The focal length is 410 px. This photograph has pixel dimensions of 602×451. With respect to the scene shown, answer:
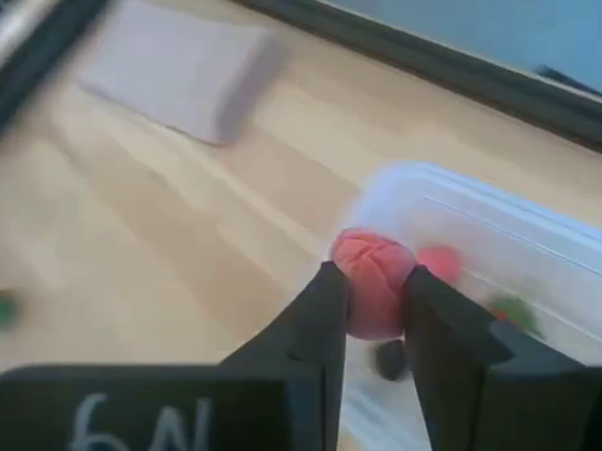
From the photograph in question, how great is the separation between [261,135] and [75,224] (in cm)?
20.5

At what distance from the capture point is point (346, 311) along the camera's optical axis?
0.098 meters

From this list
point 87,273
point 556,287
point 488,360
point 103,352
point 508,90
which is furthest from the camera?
point 87,273

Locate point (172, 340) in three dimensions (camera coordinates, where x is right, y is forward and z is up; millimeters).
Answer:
(-98, 321, -88)

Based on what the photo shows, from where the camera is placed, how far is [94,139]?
445 mm

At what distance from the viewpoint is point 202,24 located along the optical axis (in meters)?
0.421

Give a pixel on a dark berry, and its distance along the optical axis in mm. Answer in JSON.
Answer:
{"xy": [393, 358], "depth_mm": 241}

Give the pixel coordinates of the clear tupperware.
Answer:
(587,268)

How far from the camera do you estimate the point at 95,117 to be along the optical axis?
1.504 ft

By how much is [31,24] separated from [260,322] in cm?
51.3

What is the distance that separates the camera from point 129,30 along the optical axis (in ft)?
1.518

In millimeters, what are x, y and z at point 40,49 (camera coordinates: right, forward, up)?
(-316, 520, 215)

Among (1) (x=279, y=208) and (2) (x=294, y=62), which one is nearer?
(1) (x=279, y=208)

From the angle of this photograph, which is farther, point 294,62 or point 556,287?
point 294,62

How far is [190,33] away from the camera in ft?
1.390

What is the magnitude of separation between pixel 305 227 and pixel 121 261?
0.175 meters

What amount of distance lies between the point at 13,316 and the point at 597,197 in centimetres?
48.7

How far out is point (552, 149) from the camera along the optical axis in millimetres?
255

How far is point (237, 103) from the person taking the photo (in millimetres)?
364
